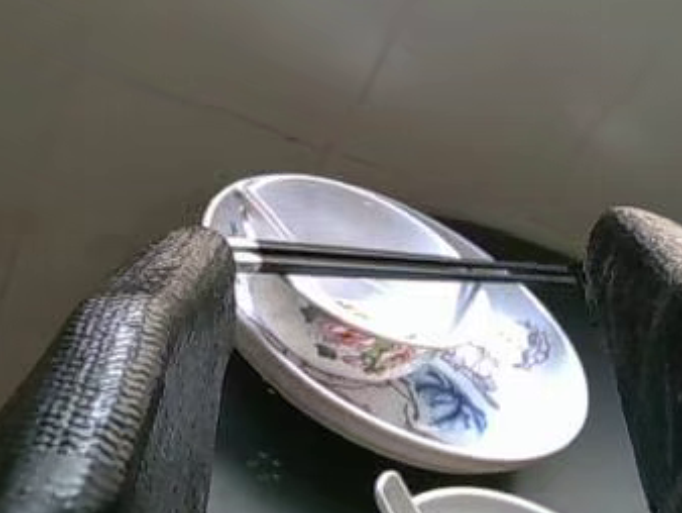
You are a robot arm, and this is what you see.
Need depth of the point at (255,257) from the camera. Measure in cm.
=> 34.7
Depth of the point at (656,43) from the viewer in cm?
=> 61.5
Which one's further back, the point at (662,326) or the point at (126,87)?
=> point at (126,87)
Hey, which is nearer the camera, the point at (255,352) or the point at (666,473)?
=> point at (666,473)
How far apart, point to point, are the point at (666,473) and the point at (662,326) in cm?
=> 1.4
